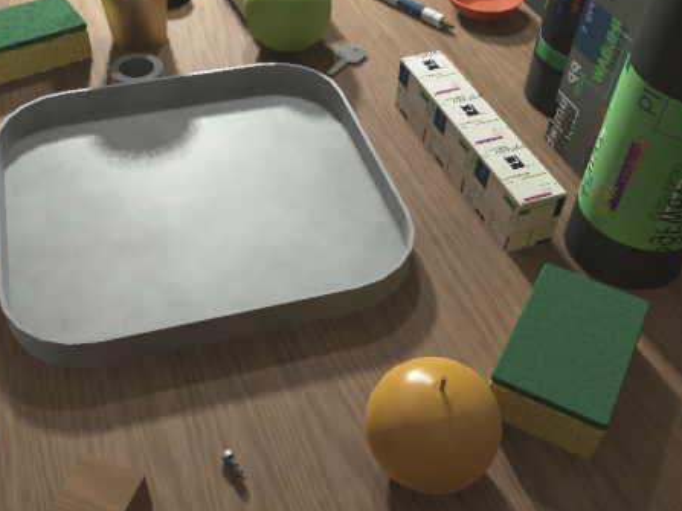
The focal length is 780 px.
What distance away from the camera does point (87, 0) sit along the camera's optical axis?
0.82m

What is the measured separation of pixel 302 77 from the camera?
0.71 meters

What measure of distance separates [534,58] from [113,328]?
435 millimetres

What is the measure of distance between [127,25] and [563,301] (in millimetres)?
478

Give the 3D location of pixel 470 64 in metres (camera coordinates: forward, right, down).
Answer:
(0.764, 0.124, -0.184)

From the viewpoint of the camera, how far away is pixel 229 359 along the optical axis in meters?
0.51

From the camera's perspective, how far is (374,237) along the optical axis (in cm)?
59.0

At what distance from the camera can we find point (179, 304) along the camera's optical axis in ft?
1.75

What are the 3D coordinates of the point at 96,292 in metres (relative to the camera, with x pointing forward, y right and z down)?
(0.538, -0.170, 0.025)

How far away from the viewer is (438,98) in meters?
0.64

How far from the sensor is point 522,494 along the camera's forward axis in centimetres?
45.5

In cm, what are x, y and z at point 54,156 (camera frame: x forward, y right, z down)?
(63.6, -23.7, -8.2)

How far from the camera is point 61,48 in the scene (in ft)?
2.35

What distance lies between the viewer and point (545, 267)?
528 mm
